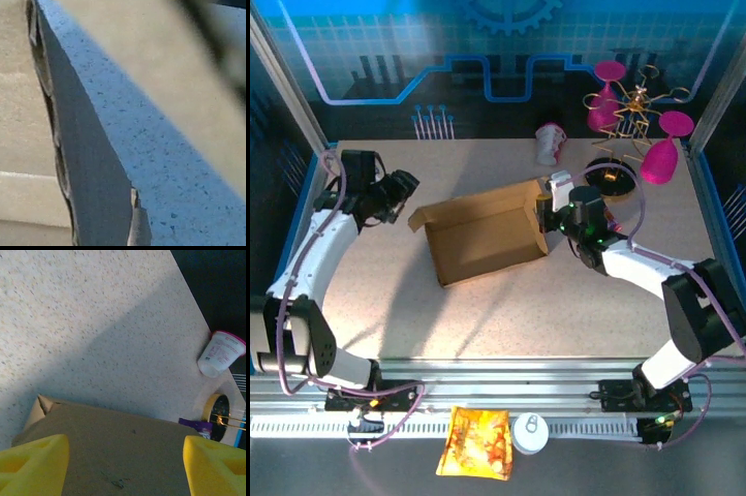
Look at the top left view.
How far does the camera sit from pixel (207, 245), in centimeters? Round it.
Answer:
27 cm, roughly.
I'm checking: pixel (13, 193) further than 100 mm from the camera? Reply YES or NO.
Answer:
YES
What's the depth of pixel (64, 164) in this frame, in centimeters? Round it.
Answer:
Somewhere near 7 cm.
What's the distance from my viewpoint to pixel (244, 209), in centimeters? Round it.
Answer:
Its depth is about 29 cm.
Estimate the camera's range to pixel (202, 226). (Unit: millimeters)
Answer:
I'd say 281 mm.
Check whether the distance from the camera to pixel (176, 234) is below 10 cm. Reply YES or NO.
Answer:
NO
